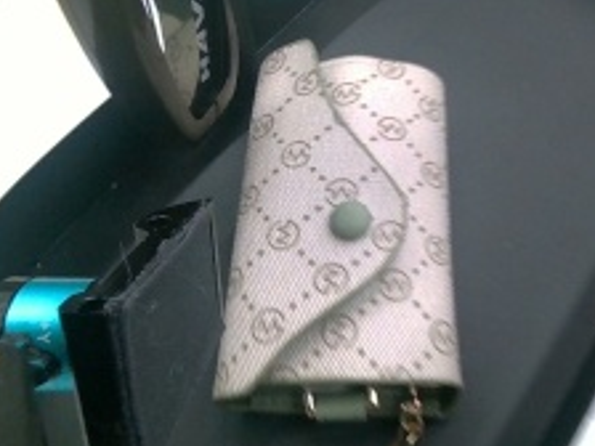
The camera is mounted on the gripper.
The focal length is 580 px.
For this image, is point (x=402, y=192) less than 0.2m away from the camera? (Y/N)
Y
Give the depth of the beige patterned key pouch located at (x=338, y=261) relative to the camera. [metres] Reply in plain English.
Measured from the camera, the beige patterned key pouch located at (x=338, y=261) is 0.138m away.
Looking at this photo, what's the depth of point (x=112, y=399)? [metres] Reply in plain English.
Judging by eye, point (x=112, y=399) is 0.074m from the camera.
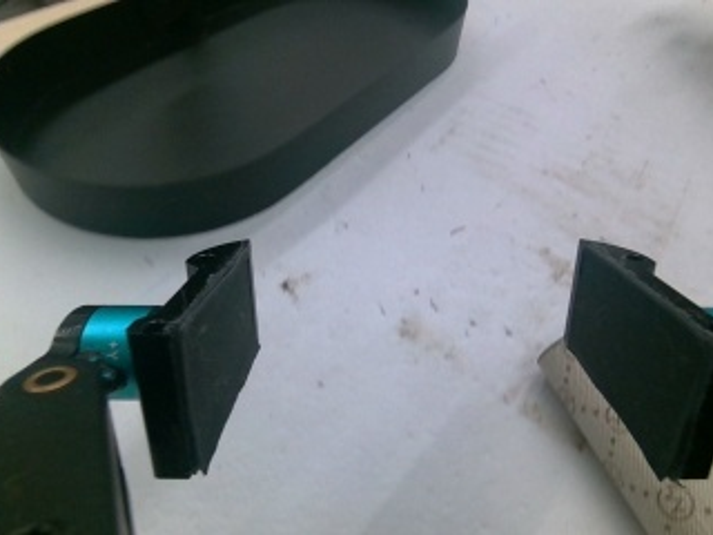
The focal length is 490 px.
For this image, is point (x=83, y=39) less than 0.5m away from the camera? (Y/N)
Y
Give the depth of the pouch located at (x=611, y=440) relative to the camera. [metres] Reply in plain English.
Measured from the camera, the pouch located at (x=611, y=440) is 0.142m away.
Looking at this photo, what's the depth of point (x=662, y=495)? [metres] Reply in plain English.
Judging by eye, point (x=662, y=495) is 0.130m from the camera.
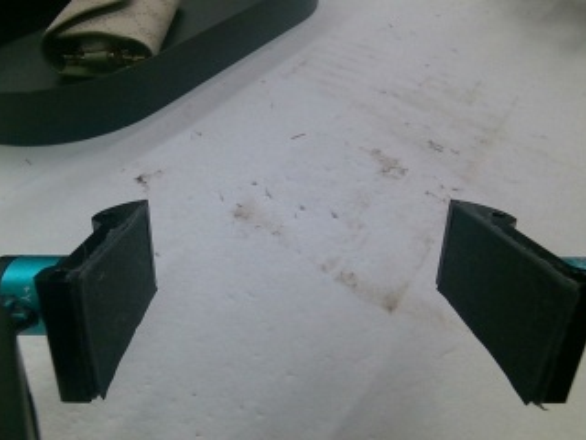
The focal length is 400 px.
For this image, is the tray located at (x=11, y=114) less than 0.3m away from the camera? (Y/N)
Y
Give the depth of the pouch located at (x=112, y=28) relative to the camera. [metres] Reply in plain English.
Measured from the camera, the pouch located at (x=112, y=28) is 0.214m away.
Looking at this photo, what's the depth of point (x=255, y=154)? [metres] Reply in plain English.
Judging by eye, point (x=255, y=154) is 0.194m from the camera.
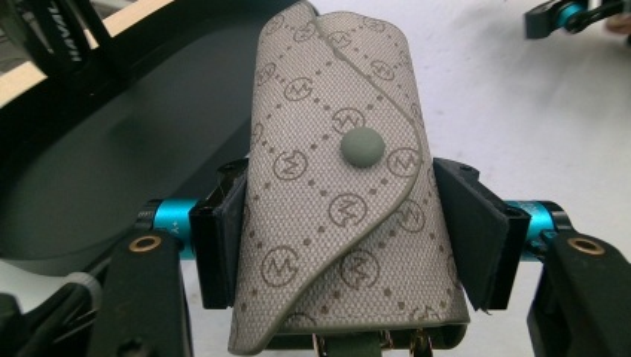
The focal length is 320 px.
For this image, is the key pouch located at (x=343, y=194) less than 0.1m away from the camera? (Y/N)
Y
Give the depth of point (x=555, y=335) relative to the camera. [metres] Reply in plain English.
Measured from the camera, point (x=555, y=335) is 0.064m away.
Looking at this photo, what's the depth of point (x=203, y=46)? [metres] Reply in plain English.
Judging by eye, point (x=203, y=46) is 0.304m from the camera.
